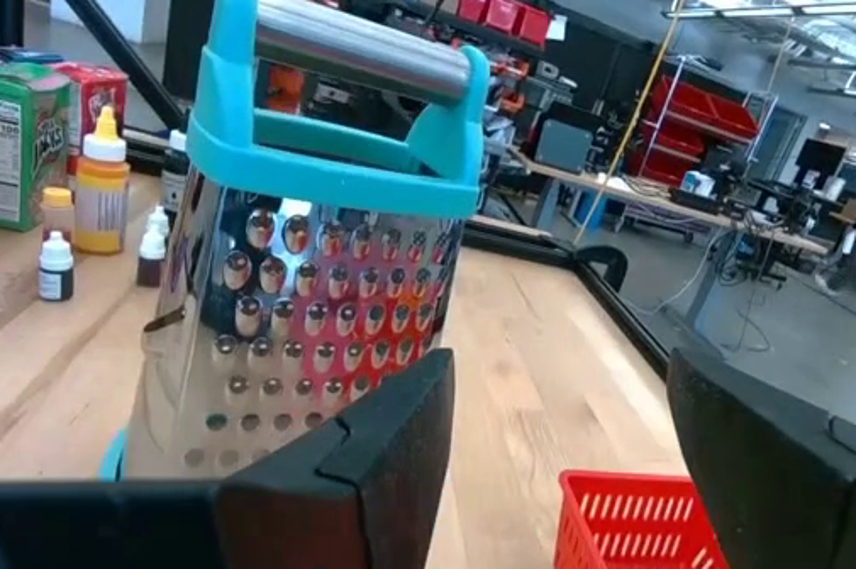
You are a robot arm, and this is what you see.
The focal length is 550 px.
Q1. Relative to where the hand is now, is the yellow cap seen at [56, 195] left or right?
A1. Left

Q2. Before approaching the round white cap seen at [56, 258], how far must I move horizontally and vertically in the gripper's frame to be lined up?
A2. Left by 32.0 cm, then down by 6.4 cm

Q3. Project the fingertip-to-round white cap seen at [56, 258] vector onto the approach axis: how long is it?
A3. ~25.6 cm

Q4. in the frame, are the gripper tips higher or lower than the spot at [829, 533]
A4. Higher

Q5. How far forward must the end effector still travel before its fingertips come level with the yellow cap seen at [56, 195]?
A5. ~28.6 cm

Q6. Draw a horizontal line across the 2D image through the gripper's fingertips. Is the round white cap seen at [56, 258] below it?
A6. No

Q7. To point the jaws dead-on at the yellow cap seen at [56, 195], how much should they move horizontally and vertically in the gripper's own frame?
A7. Left by 33.2 cm, then down by 2.7 cm

